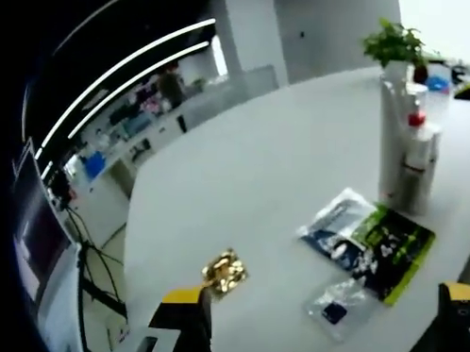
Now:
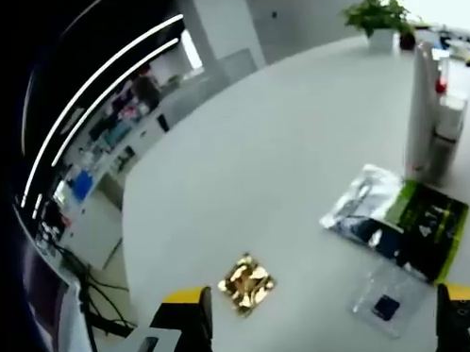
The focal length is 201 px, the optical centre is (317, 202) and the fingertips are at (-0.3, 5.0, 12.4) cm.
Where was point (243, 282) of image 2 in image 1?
[222, 271]
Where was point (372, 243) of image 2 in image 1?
[335, 256]
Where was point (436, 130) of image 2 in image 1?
[405, 160]
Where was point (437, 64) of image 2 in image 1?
[414, 98]
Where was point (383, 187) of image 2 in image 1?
[357, 209]
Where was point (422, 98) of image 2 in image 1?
[389, 130]
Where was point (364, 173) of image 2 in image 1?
[344, 195]
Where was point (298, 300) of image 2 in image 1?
[263, 294]
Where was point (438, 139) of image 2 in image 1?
[407, 168]
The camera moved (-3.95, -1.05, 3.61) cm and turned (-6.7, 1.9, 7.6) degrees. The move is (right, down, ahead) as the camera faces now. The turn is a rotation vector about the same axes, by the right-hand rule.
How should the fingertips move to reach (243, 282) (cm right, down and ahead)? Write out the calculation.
Same point in image 1: (222, 271)
Lens distortion: too large to triangulate
Depth by eye: about 21.9 cm
Right of the camera: about -9.0 cm
Down from the camera: about 9.7 cm
Offset = (right, down, depth) - fingertips = (-9.0, 9.7, 21.9) - (-0.3, 5.0, 12.4) = (-8.7, 4.7, 9.5) cm
Between the fingers? no
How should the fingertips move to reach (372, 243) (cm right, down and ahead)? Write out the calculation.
Same point in image 1: (335, 256)
Lens distortion: small
Without the rotation = (335, 256) rotated by (6.7, -1.9, -7.6) degrees = (333, 229)
Parallax in x = 333 - 372 = -39 px
Pixels from centre = 333 - 317 = 16 px
Depth = (focal length * move right - pixels from centre * move ahead) / parallax = (201 * (-3.95) - 16 * 3.61) / (-39) = (-793.95 - 57.76) / (-39) = -851.71 / (-39) = 21.8 cm
Right of the camera: about 6.2 cm
Down from the camera: about 4.7 cm
Offset = (right, down, depth) - fingertips = (6.2, 4.7, 21.8) - (-0.3, 5.0, 12.4) = (6.5, -0.3, 9.4) cm
Between the fingers? no
